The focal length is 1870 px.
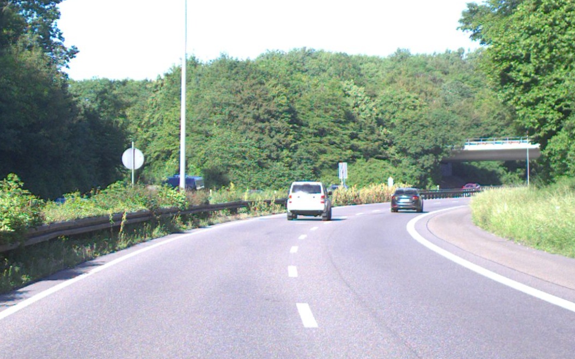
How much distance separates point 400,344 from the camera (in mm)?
18599

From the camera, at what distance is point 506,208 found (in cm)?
7203

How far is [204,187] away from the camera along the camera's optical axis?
7043 cm

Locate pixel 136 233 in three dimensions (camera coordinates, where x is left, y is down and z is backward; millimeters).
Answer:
(3981, 1407, -49334)

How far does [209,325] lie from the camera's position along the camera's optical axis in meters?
20.5

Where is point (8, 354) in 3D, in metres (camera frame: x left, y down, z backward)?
(2.51, 1.57, -16.78)

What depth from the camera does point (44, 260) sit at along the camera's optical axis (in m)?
32.0

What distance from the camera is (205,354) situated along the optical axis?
17.2 metres

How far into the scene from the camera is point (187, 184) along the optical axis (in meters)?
67.6

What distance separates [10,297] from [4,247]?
3147 millimetres

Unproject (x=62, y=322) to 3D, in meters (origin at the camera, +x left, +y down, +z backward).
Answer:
(2.50, 1.58, -20.74)

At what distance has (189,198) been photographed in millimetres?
65327

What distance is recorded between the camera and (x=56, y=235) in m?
34.2
